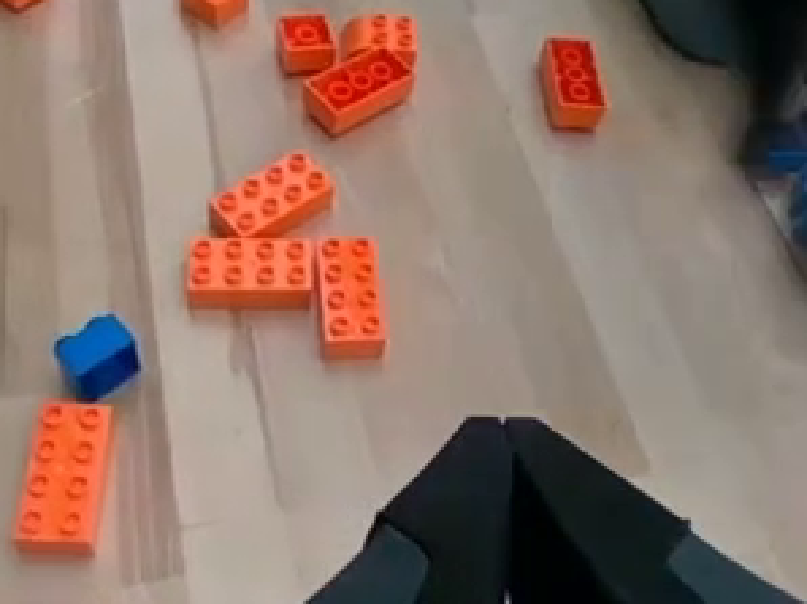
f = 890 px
If the orange-red block seen at (x=575, y=101) were pushed sideways until it fit snugly against the blue block seen at (x=93, y=353), which way would it travel in the photo, right or left?
(A) left
(B) right
Answer:
A
If you slide a sheet of paper down over the printed photo from its top edge, which of the orange-red block seen at (x=575, y=101) or the blue block seen at (x=93, y=353) gets hidden first?
(A) the orange-red block
(B) the blue block
Answer:
A
To widen the gap between the orange-red block seen at (x=575, y=101) and the blue block seen at (x=93, y=353) by nudging only the blue block seen at (x=93, y=353), which side of the blue block seen at (x=93, y=353) do you touch, left or right, in the camera's view?
(A) right
(B) left
Answer:
A
